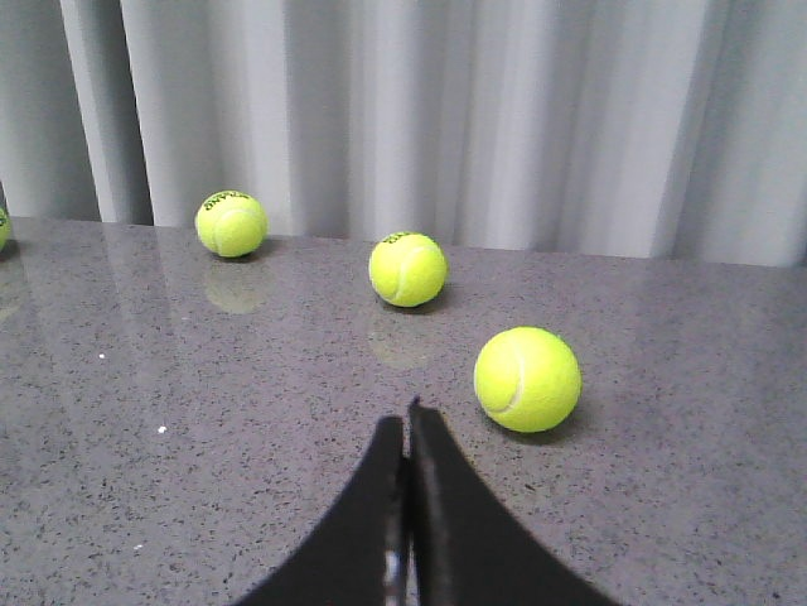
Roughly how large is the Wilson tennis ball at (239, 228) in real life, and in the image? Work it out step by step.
Actual size ≈ 6.6 cm
Endpoints: (200, 206), (261, 240)
Size in the image = √((261 − 200)² + (240 − 206)²) = 70 px
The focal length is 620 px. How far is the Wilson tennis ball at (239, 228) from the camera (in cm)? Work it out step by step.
Depth = focal length × actual size ÷ size in the image = 620 × 6.6 ÷ 70 = 58.5 cm
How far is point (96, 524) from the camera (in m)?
0.33
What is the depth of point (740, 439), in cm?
40.4
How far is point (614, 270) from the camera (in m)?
0.65
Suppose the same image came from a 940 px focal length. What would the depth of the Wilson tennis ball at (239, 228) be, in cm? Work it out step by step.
Depth = focal length × actual size ÷ size in the image = 940 × 6.6 ÷ 70 = 88.6 cm
